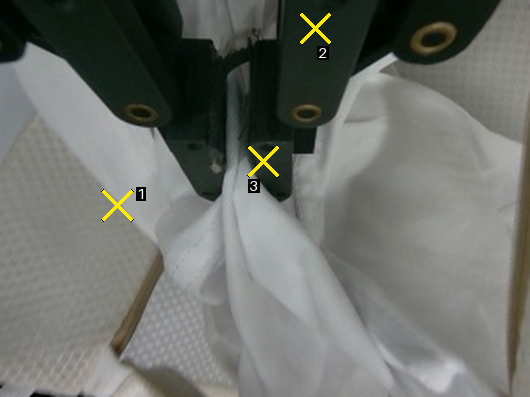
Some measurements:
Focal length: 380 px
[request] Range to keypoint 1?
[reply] 6.3 in.
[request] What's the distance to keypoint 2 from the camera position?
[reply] 2.0 in.
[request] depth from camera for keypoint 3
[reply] 3.2 in.
